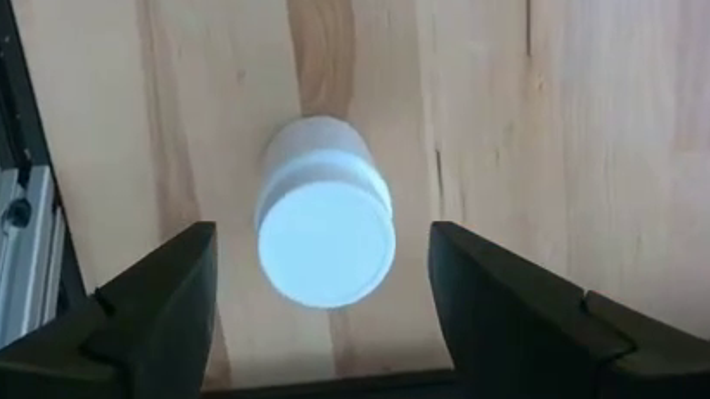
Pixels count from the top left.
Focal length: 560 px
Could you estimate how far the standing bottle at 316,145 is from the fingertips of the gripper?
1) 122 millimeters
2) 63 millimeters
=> 2
